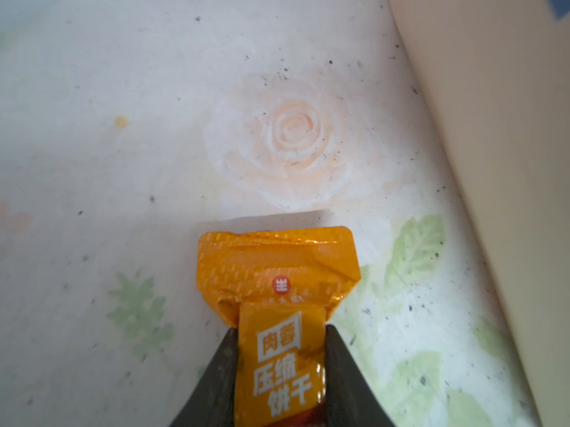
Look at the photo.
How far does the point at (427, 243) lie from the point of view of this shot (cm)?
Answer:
14.0 cm
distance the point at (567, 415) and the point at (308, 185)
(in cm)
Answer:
14.7 cm
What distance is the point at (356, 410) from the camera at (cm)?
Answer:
6.1 cm
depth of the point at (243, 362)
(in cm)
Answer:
7.9 cm
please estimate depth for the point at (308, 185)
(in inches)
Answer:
5.1 in
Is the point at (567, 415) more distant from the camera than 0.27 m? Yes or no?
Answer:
no
